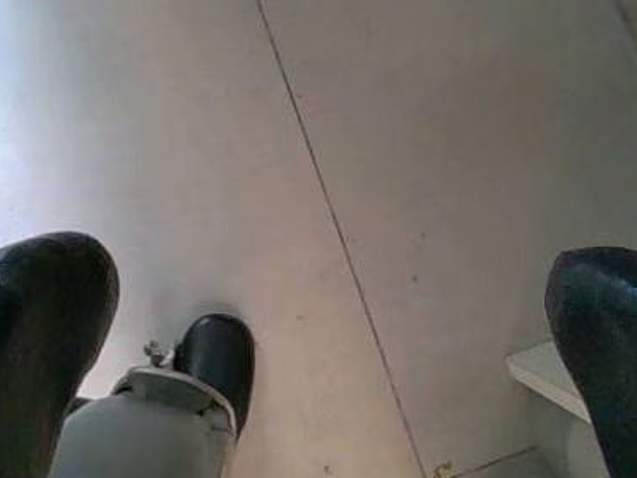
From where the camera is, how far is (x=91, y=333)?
0.097m

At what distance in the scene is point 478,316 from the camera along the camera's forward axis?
650 mm

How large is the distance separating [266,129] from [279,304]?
0.161 m

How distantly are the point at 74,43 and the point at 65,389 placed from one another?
59.9 cm

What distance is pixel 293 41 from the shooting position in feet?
2.062

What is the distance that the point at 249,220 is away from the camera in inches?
24.83

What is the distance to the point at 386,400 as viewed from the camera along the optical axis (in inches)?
25.43

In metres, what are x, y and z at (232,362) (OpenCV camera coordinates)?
(-0.075, 0.106, 0.598)

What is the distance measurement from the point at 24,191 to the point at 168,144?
0.140 metres

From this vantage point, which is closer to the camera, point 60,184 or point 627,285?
point 627,285

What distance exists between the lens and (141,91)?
621 mm

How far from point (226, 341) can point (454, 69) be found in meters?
0.324

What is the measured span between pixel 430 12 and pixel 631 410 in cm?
60.3

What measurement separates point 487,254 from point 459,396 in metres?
0.132

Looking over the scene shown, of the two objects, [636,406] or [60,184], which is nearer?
[636,406]

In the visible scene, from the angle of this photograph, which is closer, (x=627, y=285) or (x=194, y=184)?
(x=627, y=285)

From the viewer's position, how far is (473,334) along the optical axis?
0.650m

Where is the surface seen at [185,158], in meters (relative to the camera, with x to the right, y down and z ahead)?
(-0.122, -0.074, 0.625)

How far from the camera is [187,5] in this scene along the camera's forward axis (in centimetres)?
62.1

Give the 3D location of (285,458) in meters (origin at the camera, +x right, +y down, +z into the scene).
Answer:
(-0.031, 0.199, 0.641)

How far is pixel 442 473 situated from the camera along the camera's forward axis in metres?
0.652
